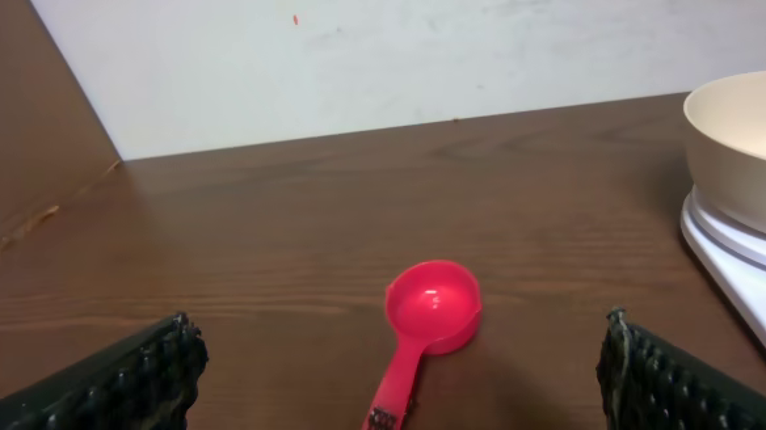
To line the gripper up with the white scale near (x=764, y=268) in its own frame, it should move 22.7 cm right and 8.6 cm down.
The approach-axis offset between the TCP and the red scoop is 17.6 cm.
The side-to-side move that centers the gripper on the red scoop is 2.2 cm right.
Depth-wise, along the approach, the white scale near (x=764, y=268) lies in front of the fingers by 14.8 cm.
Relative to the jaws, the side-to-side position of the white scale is 22.7 cm right.
